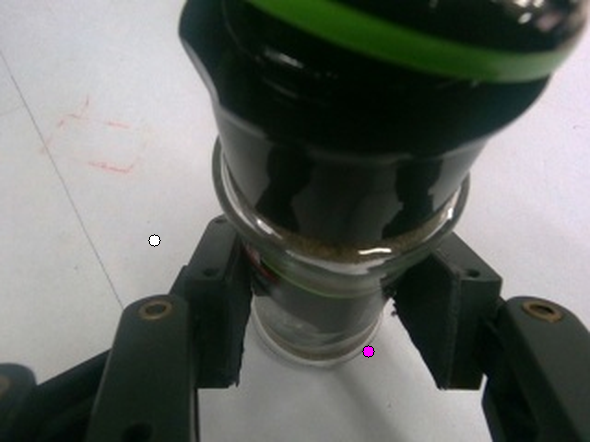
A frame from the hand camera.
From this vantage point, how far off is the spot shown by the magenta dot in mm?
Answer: 126
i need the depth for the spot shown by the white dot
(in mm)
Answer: 146
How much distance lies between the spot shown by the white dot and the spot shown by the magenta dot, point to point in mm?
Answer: 84
